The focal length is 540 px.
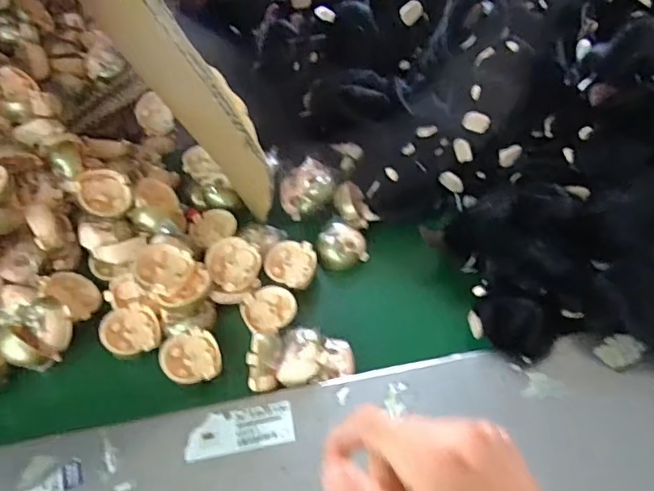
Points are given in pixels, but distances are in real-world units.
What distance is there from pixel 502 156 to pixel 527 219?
103 mm

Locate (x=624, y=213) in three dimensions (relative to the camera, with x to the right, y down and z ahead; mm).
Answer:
(243, -26, 430)

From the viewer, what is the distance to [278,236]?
55.5cm

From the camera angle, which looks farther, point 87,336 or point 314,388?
point 87,336

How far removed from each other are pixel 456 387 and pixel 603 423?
0.110 meters

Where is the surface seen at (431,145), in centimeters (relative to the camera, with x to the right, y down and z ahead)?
(11.6, -11.1, 59.2)

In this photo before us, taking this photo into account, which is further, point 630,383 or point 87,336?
point 87,336

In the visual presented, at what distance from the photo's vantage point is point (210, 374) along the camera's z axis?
44.0cm

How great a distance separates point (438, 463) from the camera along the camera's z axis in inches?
9.89

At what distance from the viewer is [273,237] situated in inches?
21.77

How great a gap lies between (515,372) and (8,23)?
0.632m

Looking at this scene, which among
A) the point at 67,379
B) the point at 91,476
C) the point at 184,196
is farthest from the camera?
the point at 184,196

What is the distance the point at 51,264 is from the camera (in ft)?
1.700

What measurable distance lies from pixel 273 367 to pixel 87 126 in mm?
364

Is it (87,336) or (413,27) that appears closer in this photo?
(87,336)

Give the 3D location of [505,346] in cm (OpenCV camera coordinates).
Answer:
(14.4, 8.1, 42.7)

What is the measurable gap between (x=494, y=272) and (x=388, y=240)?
13.3 centimetres

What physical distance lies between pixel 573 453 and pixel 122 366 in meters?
0.372

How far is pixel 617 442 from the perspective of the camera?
0.389 metres

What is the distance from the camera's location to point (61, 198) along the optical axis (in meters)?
0.523

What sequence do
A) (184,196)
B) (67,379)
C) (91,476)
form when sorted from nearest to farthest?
(91,476), (67,379), (184,196)

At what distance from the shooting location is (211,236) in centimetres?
54.6

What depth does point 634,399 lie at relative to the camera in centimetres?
40.7
